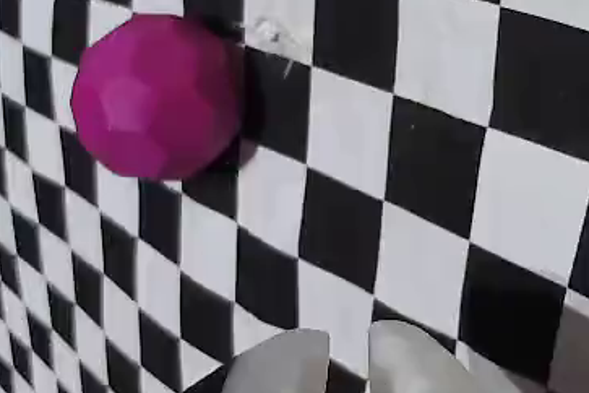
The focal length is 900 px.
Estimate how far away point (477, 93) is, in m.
0.138
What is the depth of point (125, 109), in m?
0.160
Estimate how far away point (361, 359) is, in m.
0.176
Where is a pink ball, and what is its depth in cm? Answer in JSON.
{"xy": [154, 101], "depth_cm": 16.0}
